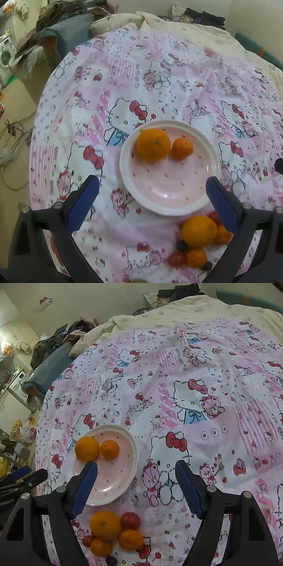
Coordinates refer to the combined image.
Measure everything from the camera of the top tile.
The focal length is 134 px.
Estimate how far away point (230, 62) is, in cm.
56.9
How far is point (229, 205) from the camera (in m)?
0.068
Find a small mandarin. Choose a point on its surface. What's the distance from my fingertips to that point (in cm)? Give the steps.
Where the fingertips would meet: at (151, 174), depth ≈ 13.1 cm
Small mandarin: at (182, 148), depth ≈ 25.4 cm
Forward = object depth - fingertip depth = 25.4 - 13.1 = 12.3 cm
Right of the fingertips ≈ 5.9 cm
Down from the fingertips ≈ -1.9 cm
Total distance = √(forward² + right² + down²) = √(12.3² + 5.9² + (-1.9)²) = 13.8 cm
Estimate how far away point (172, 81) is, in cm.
37.5
